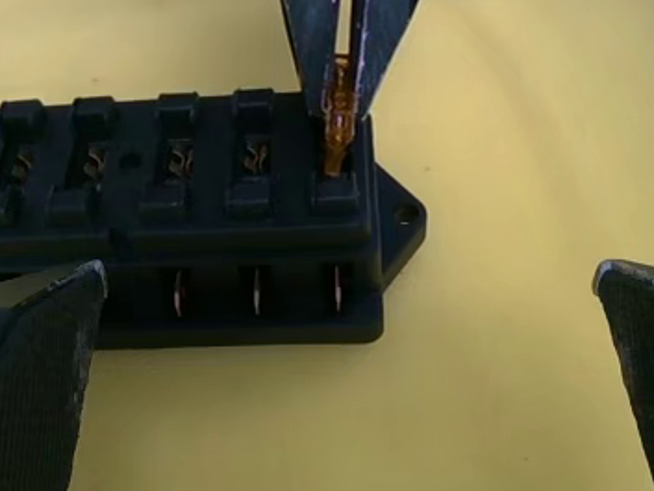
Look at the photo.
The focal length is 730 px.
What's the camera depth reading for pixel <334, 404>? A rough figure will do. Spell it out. fourteen centimetres
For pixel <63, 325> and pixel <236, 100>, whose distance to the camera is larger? pixel <236, 100>
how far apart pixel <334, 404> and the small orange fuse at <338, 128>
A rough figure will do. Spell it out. five centimetres
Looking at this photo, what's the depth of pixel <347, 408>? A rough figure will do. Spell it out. fourteen centimetres
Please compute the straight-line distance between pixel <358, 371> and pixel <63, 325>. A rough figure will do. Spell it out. seven centimetres
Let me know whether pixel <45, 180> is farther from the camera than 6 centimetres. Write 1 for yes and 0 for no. 1
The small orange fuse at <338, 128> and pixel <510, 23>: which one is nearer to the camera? the small orange fuse at <338, 128>
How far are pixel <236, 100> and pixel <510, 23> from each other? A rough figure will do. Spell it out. ten centimetres
